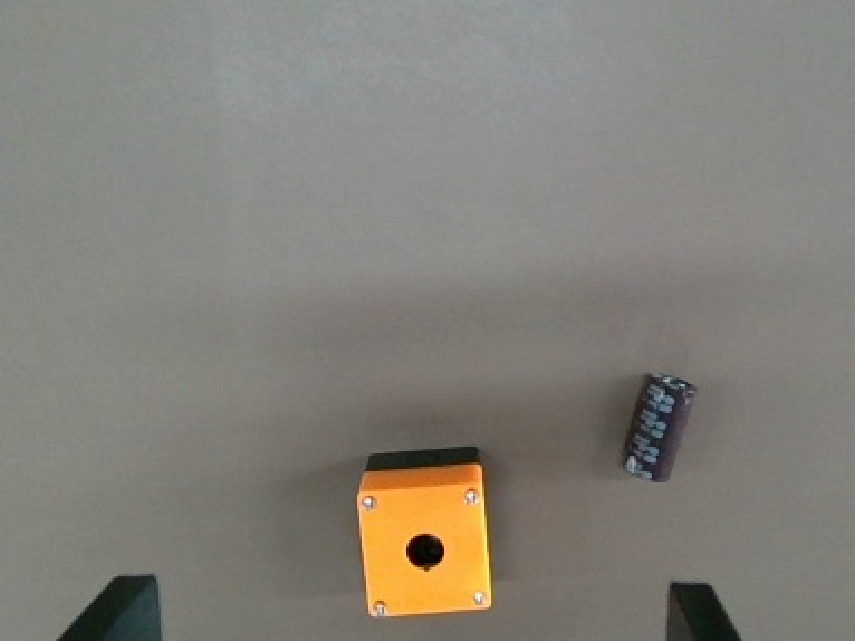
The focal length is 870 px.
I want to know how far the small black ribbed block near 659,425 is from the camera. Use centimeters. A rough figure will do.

52 cm.

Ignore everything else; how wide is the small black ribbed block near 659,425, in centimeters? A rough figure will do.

3 cm.

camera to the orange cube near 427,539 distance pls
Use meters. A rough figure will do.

0.51 m.

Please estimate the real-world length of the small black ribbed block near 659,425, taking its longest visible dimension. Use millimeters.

64 mm.

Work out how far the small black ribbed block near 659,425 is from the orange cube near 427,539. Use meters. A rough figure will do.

0.15 m.

